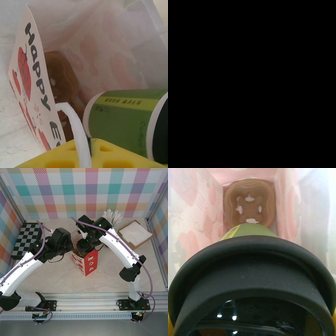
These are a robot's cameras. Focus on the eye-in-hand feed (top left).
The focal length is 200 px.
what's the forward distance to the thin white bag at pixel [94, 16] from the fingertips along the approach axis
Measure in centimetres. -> 19.0 centimetres
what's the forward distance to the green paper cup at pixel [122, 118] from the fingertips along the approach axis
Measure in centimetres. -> 6.3 centimetres
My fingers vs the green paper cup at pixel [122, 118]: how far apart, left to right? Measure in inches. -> Right 1.1 inches
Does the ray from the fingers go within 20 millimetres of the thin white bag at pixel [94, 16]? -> No
